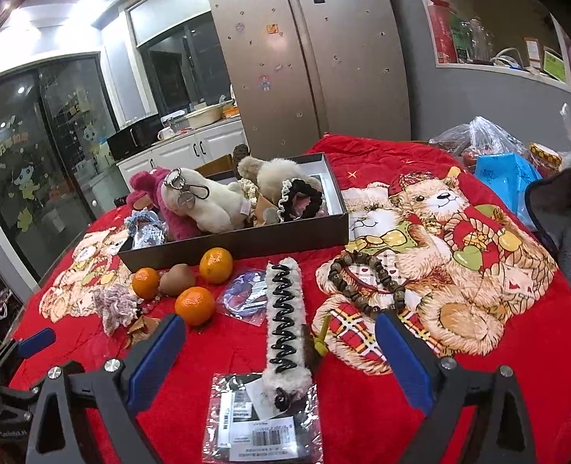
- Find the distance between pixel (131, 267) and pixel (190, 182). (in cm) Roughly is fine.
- The estimated distance from pixel (190, 182) to pixel (131, 267) is 17cm.
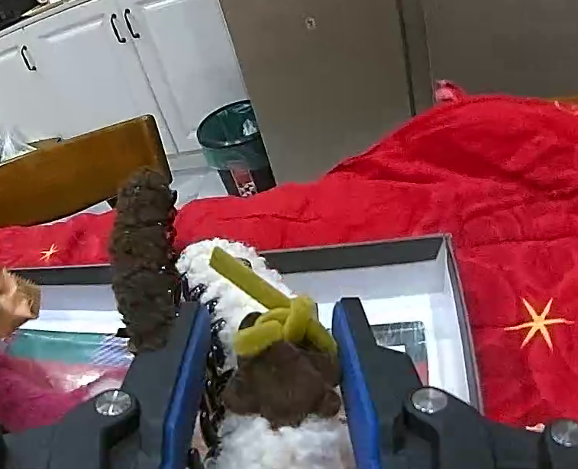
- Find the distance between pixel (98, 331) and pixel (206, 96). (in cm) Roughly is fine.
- The estimated distance from pixel (206, 96) to pixel (98, 331) is 144cm.
